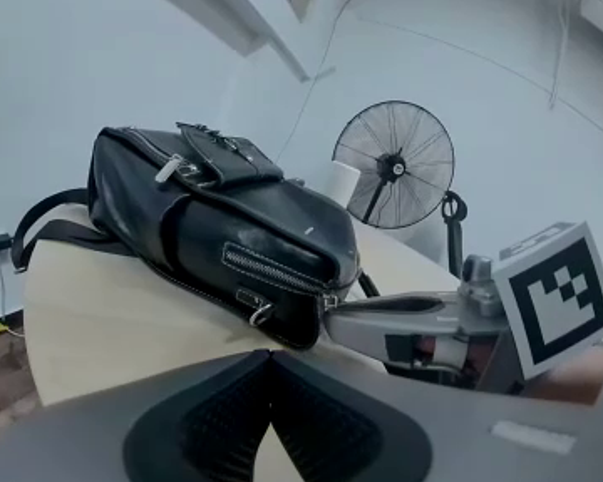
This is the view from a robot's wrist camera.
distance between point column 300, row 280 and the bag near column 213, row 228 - 83 millimetres
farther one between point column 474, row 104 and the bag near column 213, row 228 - point column 474, row 104
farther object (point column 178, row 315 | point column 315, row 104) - point column 315, row 104
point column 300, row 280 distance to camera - 201 millimetres
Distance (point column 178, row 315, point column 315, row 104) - 1915 millimetres
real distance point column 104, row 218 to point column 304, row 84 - 1921 millimetres
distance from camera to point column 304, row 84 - 1729 millimetres
